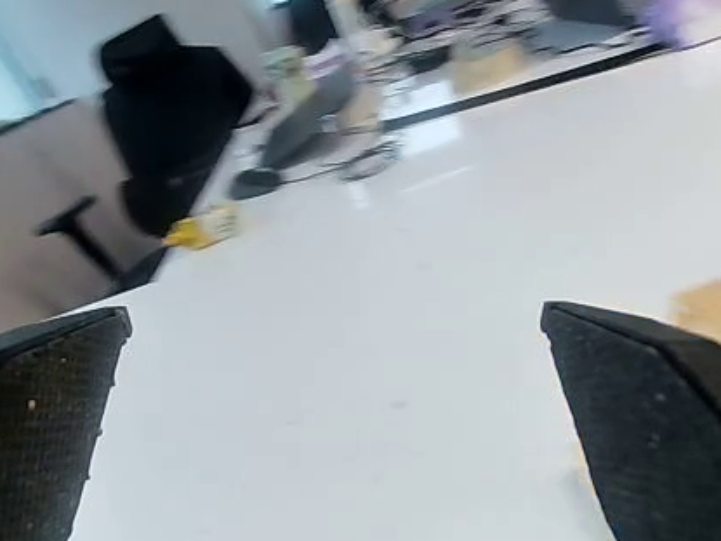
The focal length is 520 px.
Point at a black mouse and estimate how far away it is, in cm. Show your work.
Position in the image: (256, 181)
Edge pixels: (231, 184), (280, 184)
Size in the image = 280 - 231 = 49 px
Physical size ≈ 7.5 cm
Distance = focal length * physical size / size in the image = 520 * 7.5 / 49 = 79.6 cm
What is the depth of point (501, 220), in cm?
47.1
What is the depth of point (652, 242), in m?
0.37
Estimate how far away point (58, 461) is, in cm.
7.2
